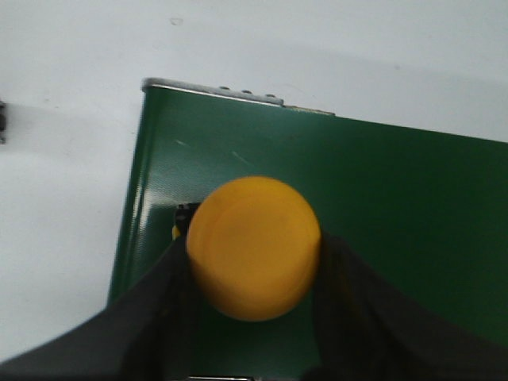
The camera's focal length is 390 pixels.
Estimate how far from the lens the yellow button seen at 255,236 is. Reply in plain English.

Along the camera's viewing axis, the yellow button seen at 255,236 is 10.9 cm out.

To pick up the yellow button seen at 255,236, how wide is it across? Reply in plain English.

The true width of the yellow button seen at 255,236 is 3.8 cm.

